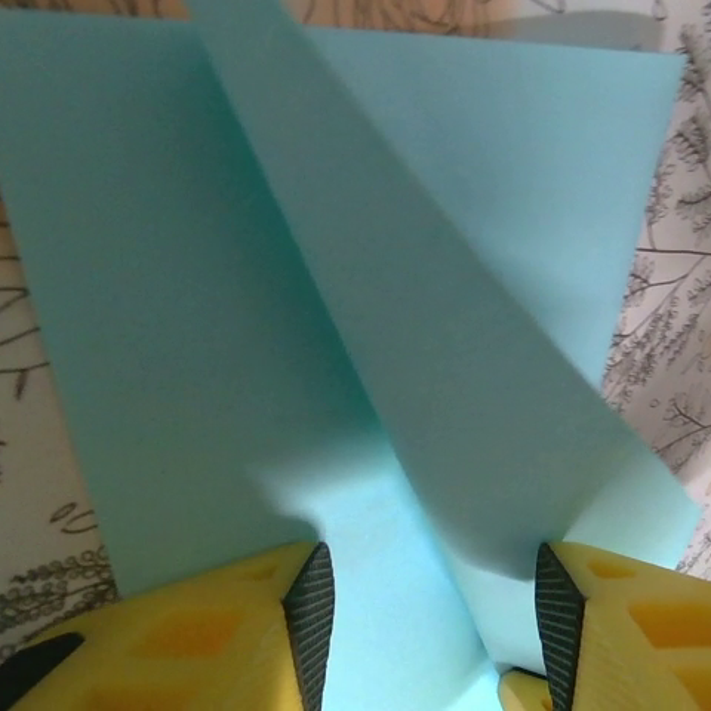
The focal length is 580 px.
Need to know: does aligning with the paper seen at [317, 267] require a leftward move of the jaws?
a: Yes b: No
a
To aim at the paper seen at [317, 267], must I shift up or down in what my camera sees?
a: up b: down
a
